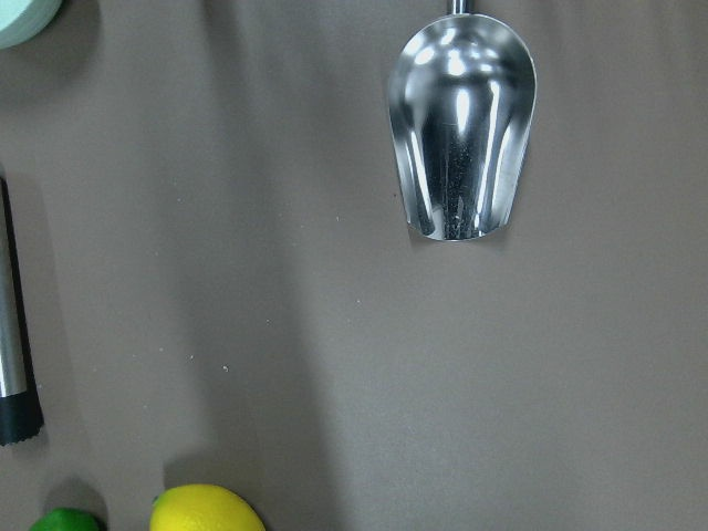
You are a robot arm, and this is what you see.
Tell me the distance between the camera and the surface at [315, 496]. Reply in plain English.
Roughly 38.7 cm from the viewpoint.
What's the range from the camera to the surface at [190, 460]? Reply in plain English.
About 39.1 cm.
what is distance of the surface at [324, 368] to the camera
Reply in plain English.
Depth: 38.3 cm.
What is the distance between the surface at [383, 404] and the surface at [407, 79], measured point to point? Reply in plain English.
23.2 cm or so.
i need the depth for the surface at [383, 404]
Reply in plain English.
38.2 cm.
